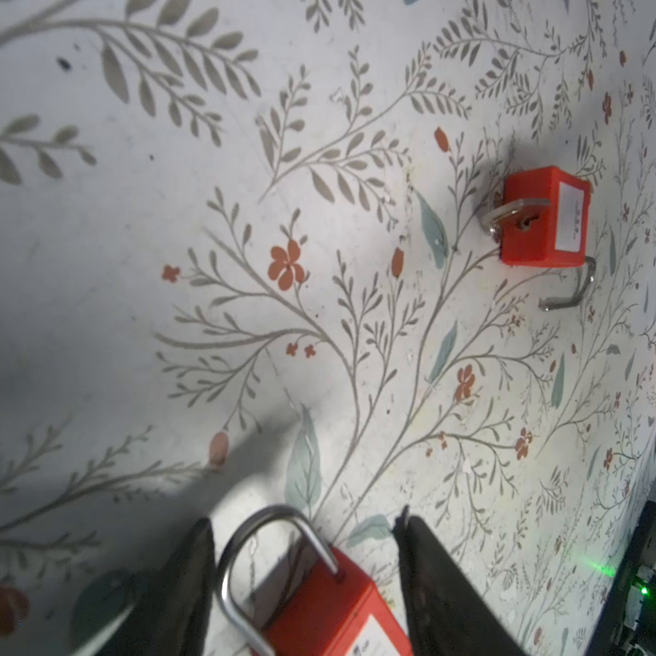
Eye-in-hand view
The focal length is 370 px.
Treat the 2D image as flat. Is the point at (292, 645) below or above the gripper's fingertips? The point at (292, 645) appears below the gripper's fingertips in the 2D image.
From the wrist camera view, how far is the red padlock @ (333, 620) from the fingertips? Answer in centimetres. Looks like 3.7 centimetres.
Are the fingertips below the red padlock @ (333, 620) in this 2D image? No.
